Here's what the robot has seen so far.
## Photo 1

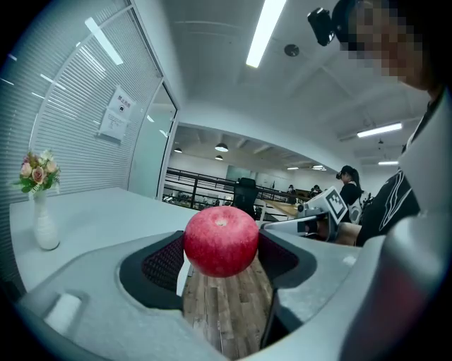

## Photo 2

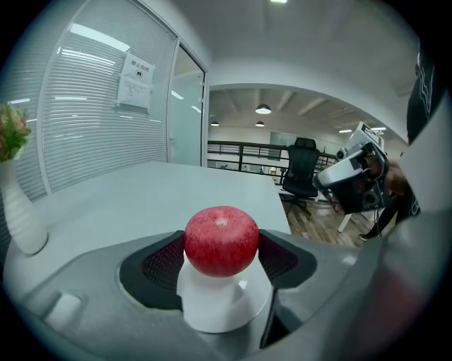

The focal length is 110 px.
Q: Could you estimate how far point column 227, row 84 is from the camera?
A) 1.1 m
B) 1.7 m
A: B)
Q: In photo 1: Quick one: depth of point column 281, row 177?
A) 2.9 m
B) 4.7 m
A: B)
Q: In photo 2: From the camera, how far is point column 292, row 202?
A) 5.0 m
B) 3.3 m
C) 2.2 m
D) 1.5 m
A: D)
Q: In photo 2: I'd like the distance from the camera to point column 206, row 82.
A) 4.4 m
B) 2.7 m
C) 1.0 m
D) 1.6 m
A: D)
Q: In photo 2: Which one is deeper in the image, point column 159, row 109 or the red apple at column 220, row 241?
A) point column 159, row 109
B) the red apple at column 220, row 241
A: A)
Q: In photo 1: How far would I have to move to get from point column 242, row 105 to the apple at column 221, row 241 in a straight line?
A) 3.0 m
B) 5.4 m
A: A)
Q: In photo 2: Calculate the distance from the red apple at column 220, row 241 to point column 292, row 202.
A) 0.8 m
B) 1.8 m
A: B)
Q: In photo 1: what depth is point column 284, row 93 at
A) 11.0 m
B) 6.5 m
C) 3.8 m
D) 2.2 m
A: D)
